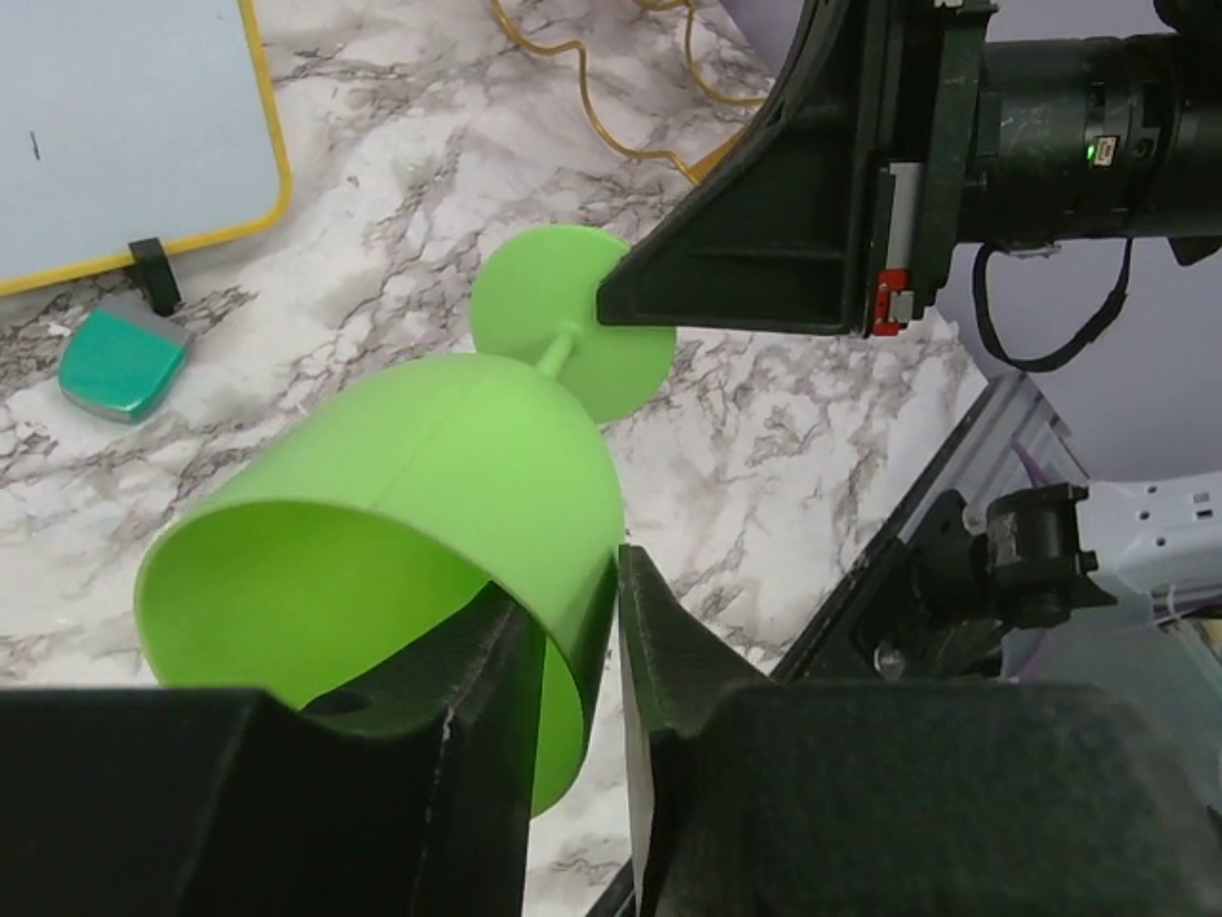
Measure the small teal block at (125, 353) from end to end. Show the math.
Real size ≈ 5.5 cm
Edge pixels: (89, 410), (153, 313)
Size in pixels = √((153 - 89)² + (410 - 313)²) = 116 px
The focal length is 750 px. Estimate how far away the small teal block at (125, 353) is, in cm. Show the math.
Depth = focal length × real size / size in pixels = 750 × 5.5 / 116 = 35.6 cm
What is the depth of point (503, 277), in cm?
25.7
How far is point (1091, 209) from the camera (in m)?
0.213
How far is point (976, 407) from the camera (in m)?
0.731
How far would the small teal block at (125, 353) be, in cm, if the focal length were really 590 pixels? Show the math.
Depth = focal length × real size / size in pixels = 590 × 5.5 / 116 = 28.0 cm
